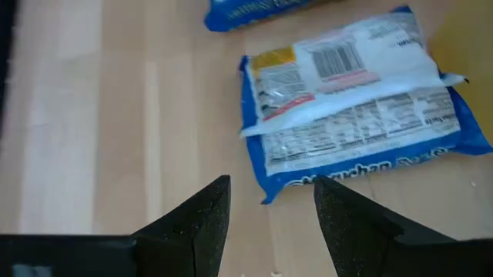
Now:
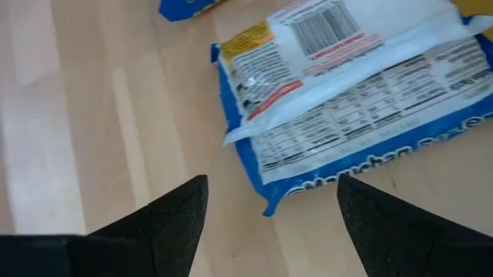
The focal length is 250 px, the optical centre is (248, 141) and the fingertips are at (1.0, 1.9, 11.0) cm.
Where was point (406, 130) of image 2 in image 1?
[388, 149]
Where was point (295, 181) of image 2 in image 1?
[295, 175]
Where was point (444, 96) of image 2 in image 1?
[419, 127]
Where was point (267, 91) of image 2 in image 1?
[285, 99]
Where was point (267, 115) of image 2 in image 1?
[281, 118]
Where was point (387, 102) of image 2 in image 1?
[377, 125]
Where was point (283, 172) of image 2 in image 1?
[287, 167]
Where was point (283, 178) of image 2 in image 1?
[285, 171]
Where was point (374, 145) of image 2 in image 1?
[362, 157]
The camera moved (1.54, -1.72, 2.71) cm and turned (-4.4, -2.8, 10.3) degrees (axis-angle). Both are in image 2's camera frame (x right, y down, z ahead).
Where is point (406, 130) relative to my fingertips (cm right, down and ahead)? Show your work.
In image 1: (388, 149)
Lens distortion: small
Without the rotation = (388, 149) rotated by (4.4, 2.8, -10.3) degrees = (403, 103)
Shift in y = 103 - 130 = -27 px
Pixels from centre = 103 - 141 = -38 px
Depth = (focal length * move down - pixels from centre * move ahead) / shift = (250 * (-1.72) - (-38) * 2.71) / (-27) = (-430 - (-102.98)) / (-27) = -327.02 / (-27) = 12.1 cm
Right of the camera = (x - centre x) * depth / focal length = (406 - 248) * 12.1 / 250 = 7.6 cm
Down from the camera = (y - centre y) * depth / focal length = (130 - 141) * 12.1 / 250 = -0.5 cm
From the fingertips = (right, down, depth) - fingertips = (7.6, -0.5, 12.1) - (1.0, 1.9, 11.0) = (6.6, -2.4, 1.1) cm
Between the fingers? no
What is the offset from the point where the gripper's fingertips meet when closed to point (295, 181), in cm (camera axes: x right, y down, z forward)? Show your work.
In image 1: (295, 175)
Lens distortion: small
Without the rotation = (295, 175) rotated by (4.4, 2.8, -10.3) degrees = (311, 146)
Shift in y = 146 - 181 = -35 px
Pixels from centre = 146 - 141 = 5 px
Depth = (focal length * move down - pixels from centre * move ahead) / shift = (250 * (-1.72) - 5 * 2.71) / (-35) = (-430 - 13.55) / (-35) = -443.55 / (-35) = 12.7 cm
Right of the camera = (x - centre x) * depth / focal length = (295 - 248) * 12.7 / 250 = 2.4 cm
Down from the camera = (y - centre y) * depth / focal length = (181 - 141) * 12.7 / 250 = 2.0 cm
From the fingertips = (right, down, depth) - fingertips = (2.4, 2.0, 12.7) - (1.0, 1.9, 11.0) = (1.4, 0.1, 1.7) cm
Between the fingers? no
